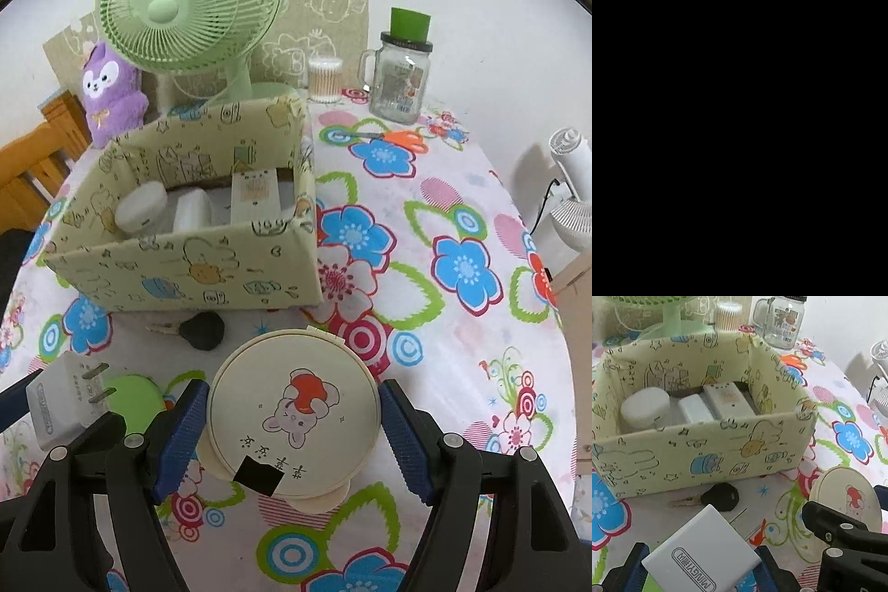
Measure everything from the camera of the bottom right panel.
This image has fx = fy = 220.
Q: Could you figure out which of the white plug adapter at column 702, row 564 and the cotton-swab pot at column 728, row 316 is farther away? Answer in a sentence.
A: Looking at the white plug adapter at column 702, row 564 and the cotton-swab pot at column 728, row 316, the one further back is the cotton-swab pot.
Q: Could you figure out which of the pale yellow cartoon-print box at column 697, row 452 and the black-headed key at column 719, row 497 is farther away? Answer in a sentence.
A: Looking at the pale yellow cartoon-print box at column 697, row 452 and the black-headed key at column 719, row 497, the one further back is the black-headed key.
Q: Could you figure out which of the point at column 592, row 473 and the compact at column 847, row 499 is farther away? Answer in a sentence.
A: Looking at the point at column 592, row 473 and the compact at column 847, row 499, the one further back is the point at column 592, row 473.
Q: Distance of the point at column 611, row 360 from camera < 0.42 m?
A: yes
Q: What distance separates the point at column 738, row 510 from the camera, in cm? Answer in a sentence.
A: The distance from the camera to the point at column 738, row 510 is 22.0 cm.
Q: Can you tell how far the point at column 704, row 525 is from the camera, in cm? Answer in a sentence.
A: The distance between the lens and the point at column 704, row 525 is 9.7 cm.
